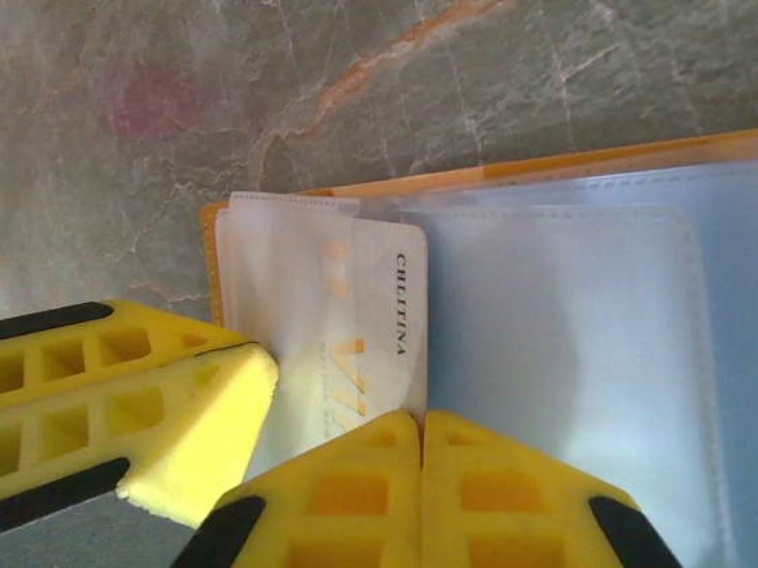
How big is the gap between the gripper tips and the card holder at <571, 326>? In inches, please. Answer in a sentence.
=> The fingertips are 1.3 in from the card holder at <571, 326>.
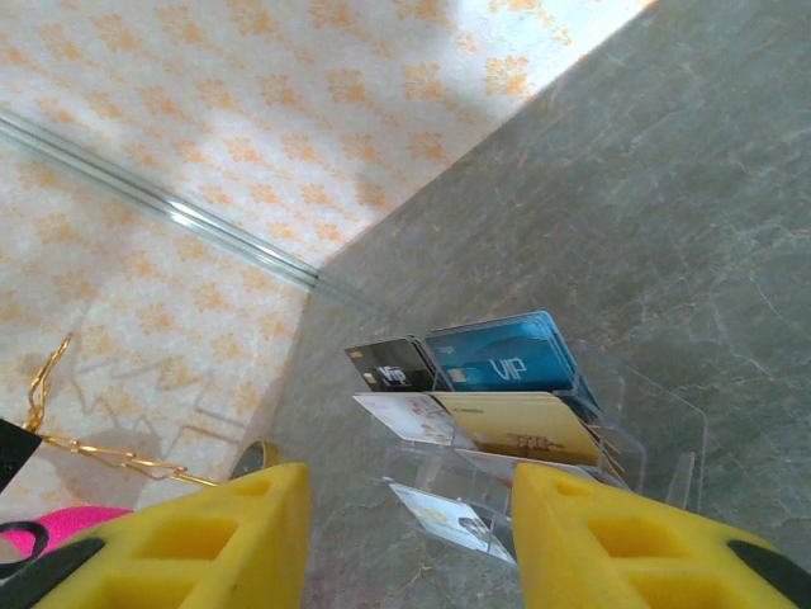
How big is the gap between the gripper tips and the black card at <18, 443>? In inches, please. Answer in a sentence.
=> The fingertips are 8.6 in from the black card at <18, 443>.
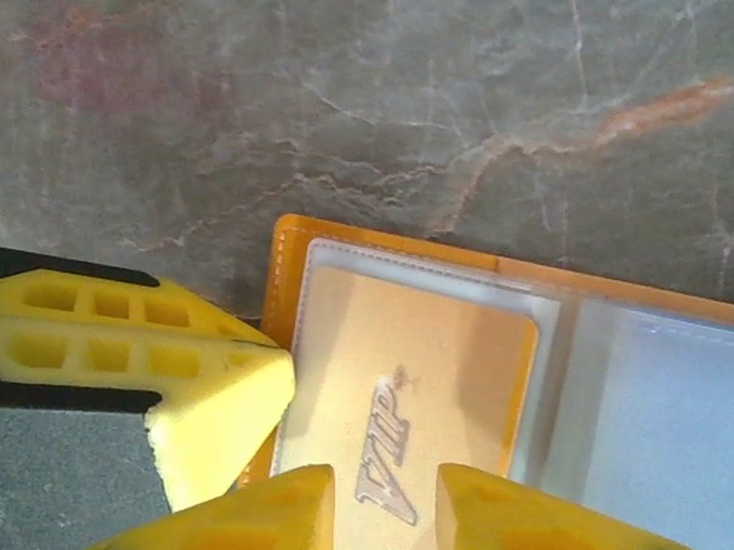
How big is the gap between the gripper tips and the gold-yellow card at <414, 375>? In inches, please. Answer in a sentence.
=> The fingertips are 1.3 in from the gold-yellow card at <414, 375>.
